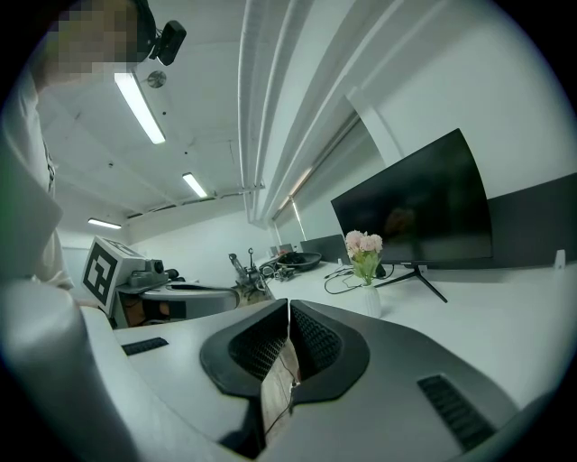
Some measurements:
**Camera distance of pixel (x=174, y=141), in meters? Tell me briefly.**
Maybe 1.81 m.

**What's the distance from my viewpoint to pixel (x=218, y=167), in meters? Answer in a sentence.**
I'd say 2.99 m.

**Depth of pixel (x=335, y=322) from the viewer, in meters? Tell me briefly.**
About 0.07 m from the camera.

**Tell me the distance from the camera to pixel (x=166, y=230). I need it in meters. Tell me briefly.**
Looks like 3.69 m.

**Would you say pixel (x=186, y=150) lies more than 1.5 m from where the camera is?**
yes

